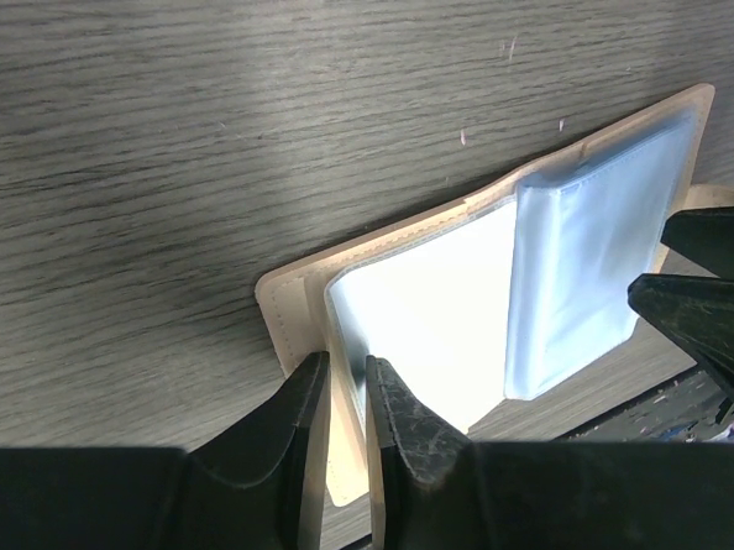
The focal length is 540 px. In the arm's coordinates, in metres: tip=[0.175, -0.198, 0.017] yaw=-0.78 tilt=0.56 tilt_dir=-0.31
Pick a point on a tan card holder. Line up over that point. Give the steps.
Tan card holder: at (291, 287)
Where the gripper would land: (342, 362)
Offset right in the image ≈ -0.012 m
Offset up in the image ≈ 0.028 m
Image right, in the arm's axes = (cos(yaw), sin(yaw)) = (cos(-0.78), sin(-0.78)) = (0.711, -0.703)
Image up, in the arm's axes = (-sin(yaw), cos(yaw)) = (0.703, 0.711)
Move = offset right × image right + offset up × image up = -0.012 × (0.711, -0.703) + 0.028 × (0.703, 0.711) = (0.011, 0.028) m
Target = tip + move = (0.175, -0.198) + (0.011, 0.028) = (0.186, -0.170) m
Distance to move = √(0.011² + 0.028²) = 0.030 m
Lined up before the move (within 0.02 m)? 0.030 ≥ 0.02, so no
